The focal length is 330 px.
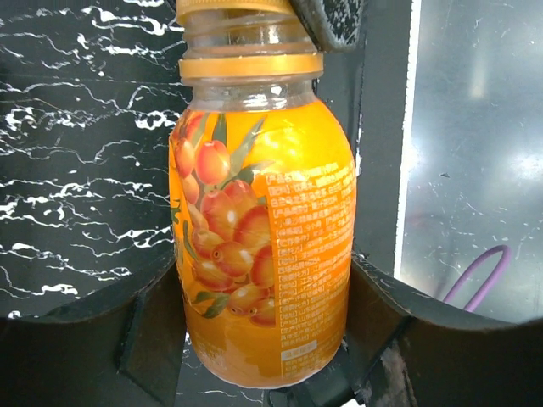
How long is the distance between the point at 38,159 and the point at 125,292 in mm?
492

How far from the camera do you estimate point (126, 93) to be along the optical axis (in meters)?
0.459

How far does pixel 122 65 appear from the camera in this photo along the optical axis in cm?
45.8

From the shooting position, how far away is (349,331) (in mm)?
122

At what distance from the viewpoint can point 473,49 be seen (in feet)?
1.411

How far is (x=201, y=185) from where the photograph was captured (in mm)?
83

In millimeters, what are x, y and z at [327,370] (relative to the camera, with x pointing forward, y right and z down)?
(325, 54, 162)

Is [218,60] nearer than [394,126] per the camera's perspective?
Yes

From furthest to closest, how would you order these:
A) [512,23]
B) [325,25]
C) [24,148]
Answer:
[24,148] → [512,23] → [325,25]

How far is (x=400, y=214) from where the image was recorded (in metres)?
0.440

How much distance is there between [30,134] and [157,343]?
0.508 metres

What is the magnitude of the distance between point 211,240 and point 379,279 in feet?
0.171

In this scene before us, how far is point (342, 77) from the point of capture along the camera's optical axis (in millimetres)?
441

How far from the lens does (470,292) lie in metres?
0.437

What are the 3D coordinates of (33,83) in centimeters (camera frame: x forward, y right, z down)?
(46.6, -34.1, -17.5)

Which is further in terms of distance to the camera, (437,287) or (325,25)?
(437,287)

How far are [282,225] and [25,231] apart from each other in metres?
0.530

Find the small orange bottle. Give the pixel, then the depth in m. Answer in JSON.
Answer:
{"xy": [262, 237], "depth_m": 0.084}

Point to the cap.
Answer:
(232, 7)
